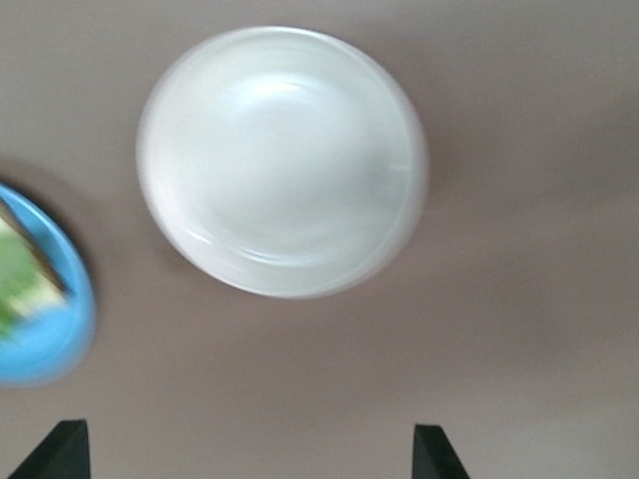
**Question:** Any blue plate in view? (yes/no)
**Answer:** Yes

